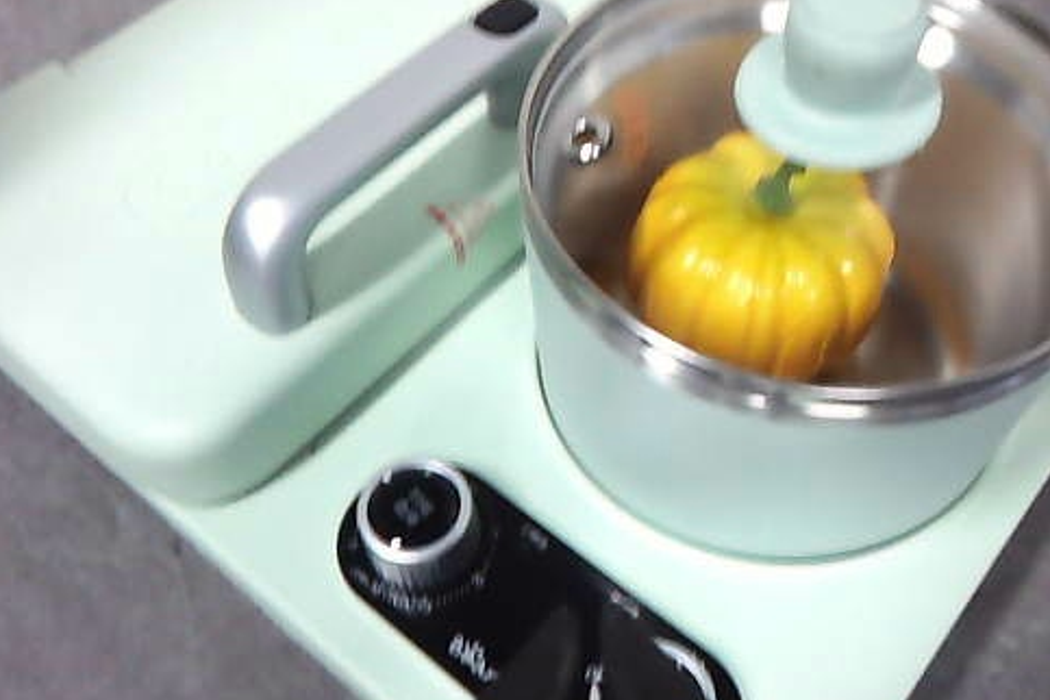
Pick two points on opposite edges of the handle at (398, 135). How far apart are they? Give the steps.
Actual size ≈ 13.5 cm
Endpoints: (230, 295), (541, 1)
Size in pixels = √((541 - 230)² + (295 - 1)²) = 428 px
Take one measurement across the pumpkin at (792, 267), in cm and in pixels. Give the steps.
Actual size ≈ 7.8 cm
Endpoints: (639, 212), (878, 298)
Size in pixels = √((878 - 639)² + (298 - 212)²) = 254 px
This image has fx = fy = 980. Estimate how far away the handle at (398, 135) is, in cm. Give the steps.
Depth = focal length × actual size / size in pixels = 980 × 13.5 / 428 = 30.9 cm
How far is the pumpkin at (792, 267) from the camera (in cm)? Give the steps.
Depth = focal length × actual size / size in pixels = 980 × 7.8 / 254 = 30.1 cm
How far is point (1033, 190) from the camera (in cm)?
27.0
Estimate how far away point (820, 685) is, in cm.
27.2
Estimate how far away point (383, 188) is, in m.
0.315
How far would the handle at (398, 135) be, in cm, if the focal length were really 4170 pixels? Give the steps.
Depth = focal length × actual size / size in pixels = 4170 × 13.5 / 428 = 131.5 cm
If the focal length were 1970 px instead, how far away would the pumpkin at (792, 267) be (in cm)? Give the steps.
Depth = focal length × actual size / size in pixels = 1970 × 7.8 / 254 = 60.5 cm
